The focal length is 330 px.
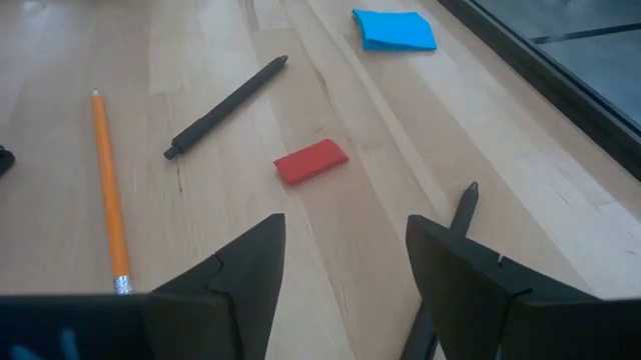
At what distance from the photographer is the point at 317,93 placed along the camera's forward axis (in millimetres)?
276

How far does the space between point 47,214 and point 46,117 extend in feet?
0.30

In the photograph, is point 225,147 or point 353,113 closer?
point 225,147

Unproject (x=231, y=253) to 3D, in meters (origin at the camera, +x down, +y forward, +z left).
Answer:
(0.017, 0.075, 0.020)

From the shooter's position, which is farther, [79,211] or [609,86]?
[609,86]

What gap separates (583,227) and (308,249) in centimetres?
17.7

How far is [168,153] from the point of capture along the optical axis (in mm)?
218

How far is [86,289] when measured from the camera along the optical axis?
0.17 metres

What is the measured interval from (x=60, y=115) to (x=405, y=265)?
26.7 centimetres

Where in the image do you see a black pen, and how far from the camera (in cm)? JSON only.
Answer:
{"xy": [225, 106], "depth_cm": 24.8}

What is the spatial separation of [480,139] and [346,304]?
0.552 feet

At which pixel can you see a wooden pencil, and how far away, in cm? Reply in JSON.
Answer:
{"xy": [108, 190], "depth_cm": 19.9}

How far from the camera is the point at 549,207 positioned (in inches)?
8.49

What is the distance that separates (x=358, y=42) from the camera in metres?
0.33

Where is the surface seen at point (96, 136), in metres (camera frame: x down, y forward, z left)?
(-0.030, 0.227, 0.156)

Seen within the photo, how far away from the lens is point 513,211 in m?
0.21

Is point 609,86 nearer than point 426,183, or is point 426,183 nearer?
point 426,183

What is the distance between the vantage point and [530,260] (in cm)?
19.1

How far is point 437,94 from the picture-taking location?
284 millimetres
